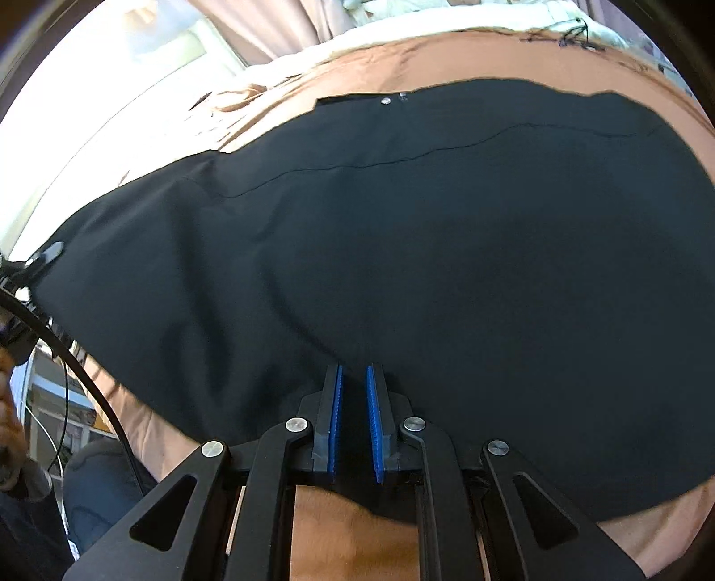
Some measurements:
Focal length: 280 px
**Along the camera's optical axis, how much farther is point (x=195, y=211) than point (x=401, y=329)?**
approx. 2.0 inches

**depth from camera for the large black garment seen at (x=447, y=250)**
approx. 5.1 inches

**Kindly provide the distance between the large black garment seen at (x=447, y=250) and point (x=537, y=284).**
approx. 1.9 inches

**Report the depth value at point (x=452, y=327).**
approx. 4.7 inches

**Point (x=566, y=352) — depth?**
approx. 3.8 inches

